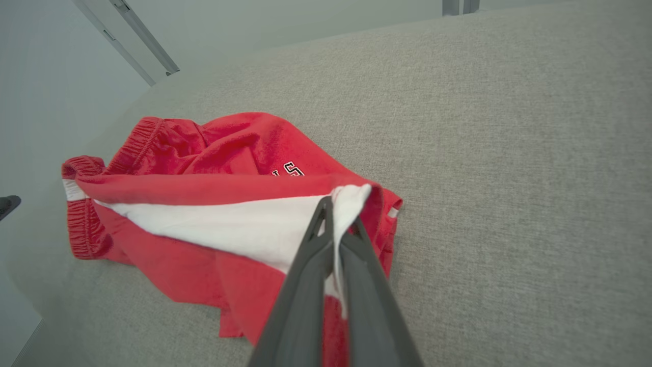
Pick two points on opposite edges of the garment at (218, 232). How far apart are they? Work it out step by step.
Real size ~ 15.9 cm
Opposite edges: (181, 301), (281, 118)
Apparent size = sqrt((281 - 181)**2 + (301 - 118)**2) = 209 px
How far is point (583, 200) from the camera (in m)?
0.133
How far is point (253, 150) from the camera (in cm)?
21.5
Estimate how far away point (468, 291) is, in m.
0.130
